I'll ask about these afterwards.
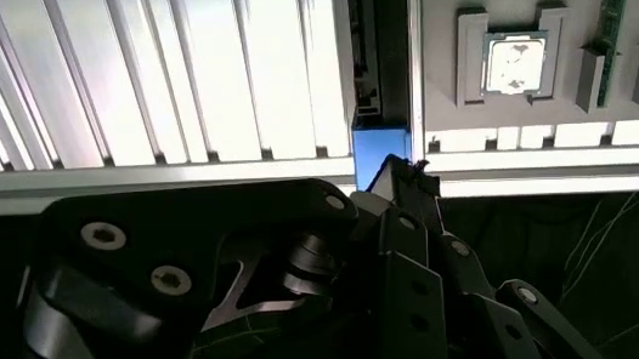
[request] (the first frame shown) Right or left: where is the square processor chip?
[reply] right
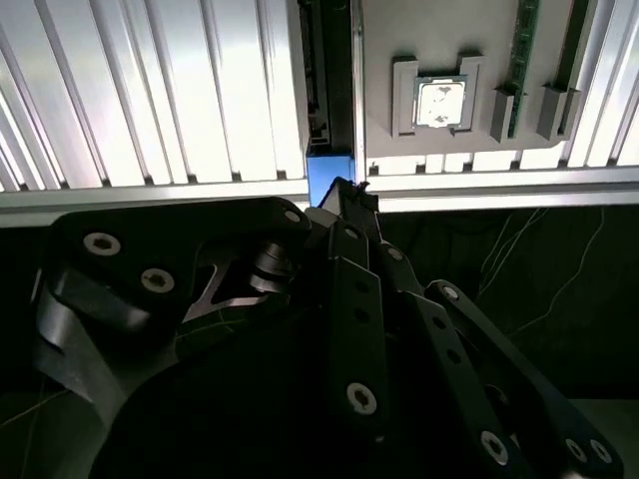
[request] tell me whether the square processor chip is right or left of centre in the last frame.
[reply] right
